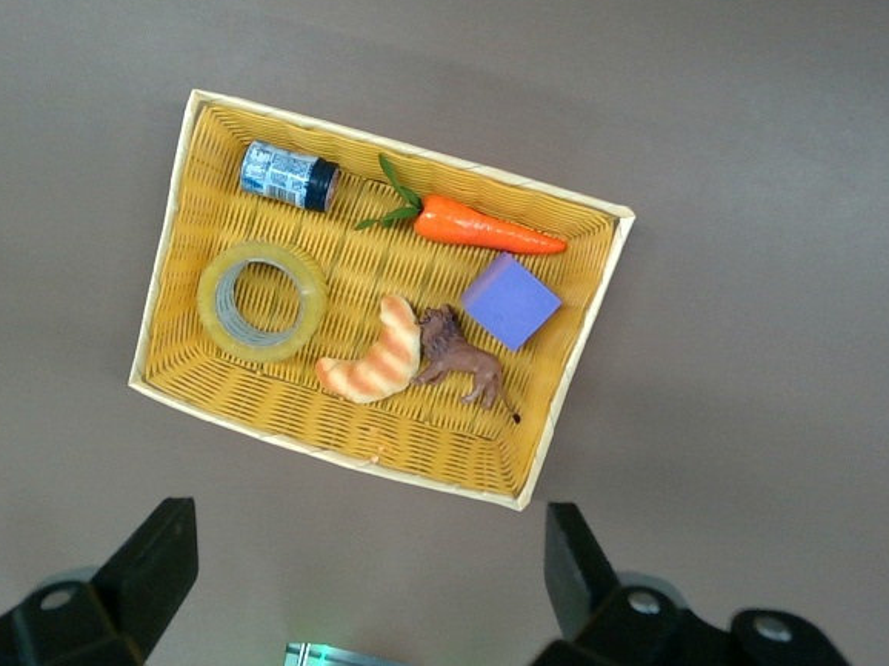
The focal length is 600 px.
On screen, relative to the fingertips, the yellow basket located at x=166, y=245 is higher.
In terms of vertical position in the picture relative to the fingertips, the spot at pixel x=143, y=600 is further down.
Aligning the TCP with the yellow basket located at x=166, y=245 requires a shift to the left.
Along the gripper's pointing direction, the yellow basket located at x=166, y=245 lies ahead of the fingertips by 15 in.
